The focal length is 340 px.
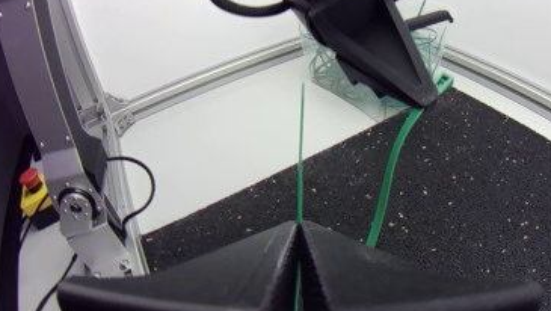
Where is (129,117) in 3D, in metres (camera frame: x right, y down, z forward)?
(-0.312, -0.078, 0.681)

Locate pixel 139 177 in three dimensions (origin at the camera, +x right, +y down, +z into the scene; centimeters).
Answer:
(-22.7, 3.8, 54.3)

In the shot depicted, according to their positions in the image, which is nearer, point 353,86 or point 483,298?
point 483,298

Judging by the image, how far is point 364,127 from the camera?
0.551 metres

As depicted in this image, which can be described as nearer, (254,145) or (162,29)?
(254,145)

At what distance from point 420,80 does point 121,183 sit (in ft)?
1.486

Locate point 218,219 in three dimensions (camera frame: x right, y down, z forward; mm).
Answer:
(-74, 83, 433)

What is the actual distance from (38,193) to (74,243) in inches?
8.69

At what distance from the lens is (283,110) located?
24.73 inches

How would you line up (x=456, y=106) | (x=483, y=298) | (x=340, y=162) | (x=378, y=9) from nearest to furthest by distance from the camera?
(x=483, y=298)
(x=378, y=9)
(x=340, y=162)
(x=456, y=106)

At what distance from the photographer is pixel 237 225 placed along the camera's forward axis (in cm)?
42.0

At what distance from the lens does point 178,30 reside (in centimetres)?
68.2

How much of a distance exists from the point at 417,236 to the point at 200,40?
59.6 cm

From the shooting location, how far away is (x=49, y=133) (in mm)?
283

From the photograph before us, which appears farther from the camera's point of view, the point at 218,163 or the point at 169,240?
the point at 218,163

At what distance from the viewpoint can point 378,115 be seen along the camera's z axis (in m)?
0.549

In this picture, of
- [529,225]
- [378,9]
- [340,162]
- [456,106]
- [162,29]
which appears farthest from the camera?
[162,29]

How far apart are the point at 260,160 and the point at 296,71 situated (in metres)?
0.308

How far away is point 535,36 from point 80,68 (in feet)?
2.887

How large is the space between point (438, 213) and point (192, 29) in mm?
601

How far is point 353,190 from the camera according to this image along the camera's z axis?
43.2cm

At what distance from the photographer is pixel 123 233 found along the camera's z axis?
389 mm

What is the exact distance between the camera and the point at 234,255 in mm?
70
